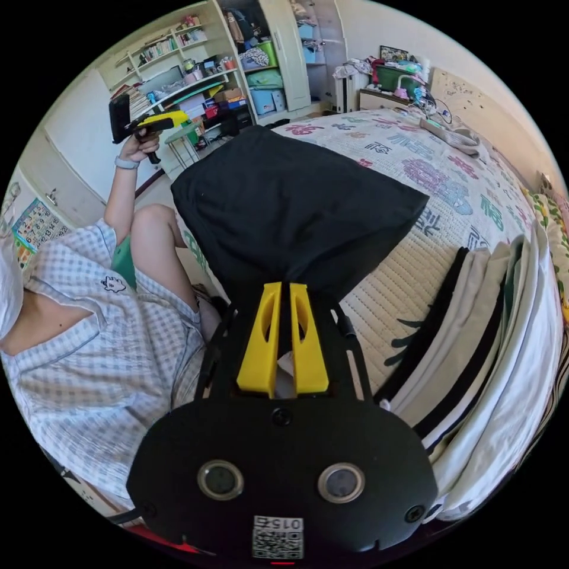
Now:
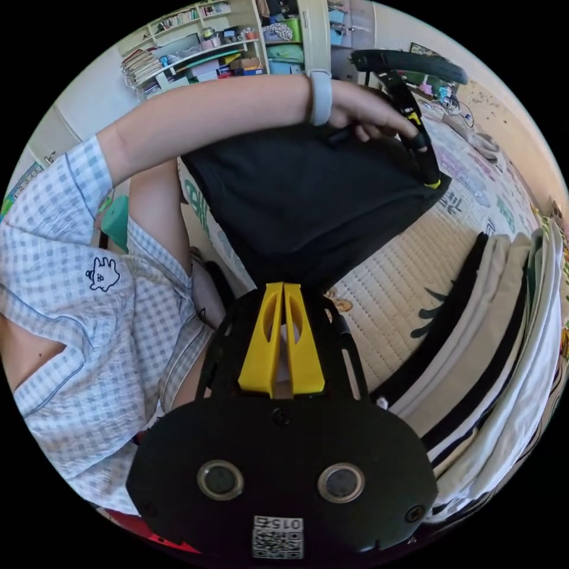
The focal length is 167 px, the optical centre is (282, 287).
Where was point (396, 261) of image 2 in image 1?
[366, 298]
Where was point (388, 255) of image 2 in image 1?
[358, 294]
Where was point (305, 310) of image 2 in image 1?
on the gripper
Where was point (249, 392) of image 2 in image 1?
on the gripper
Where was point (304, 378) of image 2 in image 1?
on the gripper
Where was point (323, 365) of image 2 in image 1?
on the gripper
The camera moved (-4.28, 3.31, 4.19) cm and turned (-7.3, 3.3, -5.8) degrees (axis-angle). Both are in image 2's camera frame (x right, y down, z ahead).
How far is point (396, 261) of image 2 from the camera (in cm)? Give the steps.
Same point in image 1: (366, 298)
Lens distortion: too large to triangulate
Estimated depth ≈ 19.2 cm
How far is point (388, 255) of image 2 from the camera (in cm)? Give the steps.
Same point in image 1: (358, 294)
Lens distortion: too large to triangulate
Estimated depth ≈ 19.5 cm
